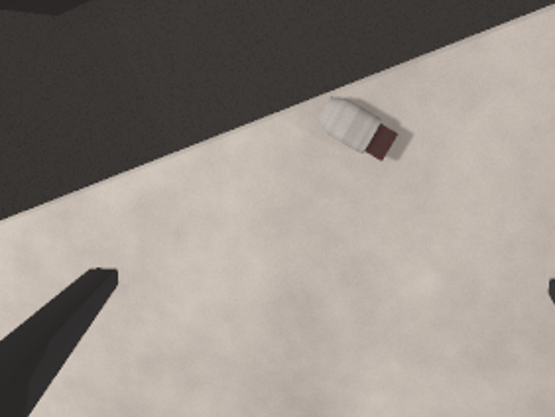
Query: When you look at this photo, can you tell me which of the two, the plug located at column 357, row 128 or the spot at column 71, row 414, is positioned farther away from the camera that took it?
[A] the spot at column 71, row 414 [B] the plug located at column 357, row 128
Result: A
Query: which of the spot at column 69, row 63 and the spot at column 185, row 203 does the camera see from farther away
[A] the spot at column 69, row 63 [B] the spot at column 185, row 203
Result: A
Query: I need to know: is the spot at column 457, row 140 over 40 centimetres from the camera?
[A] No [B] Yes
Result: A
